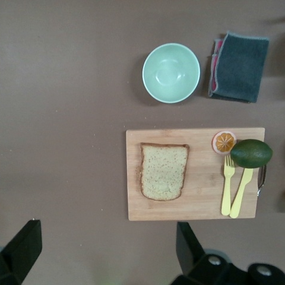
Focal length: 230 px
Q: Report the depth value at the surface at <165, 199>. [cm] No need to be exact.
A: 58 cm
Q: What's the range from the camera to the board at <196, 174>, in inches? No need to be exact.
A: 23 in
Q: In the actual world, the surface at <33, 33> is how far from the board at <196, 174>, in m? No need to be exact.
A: 0.51 m
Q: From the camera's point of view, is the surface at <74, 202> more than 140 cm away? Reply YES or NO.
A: NO
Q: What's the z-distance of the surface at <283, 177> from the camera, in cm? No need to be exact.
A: 60 cm
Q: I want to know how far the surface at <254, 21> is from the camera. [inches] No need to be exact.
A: 20 in
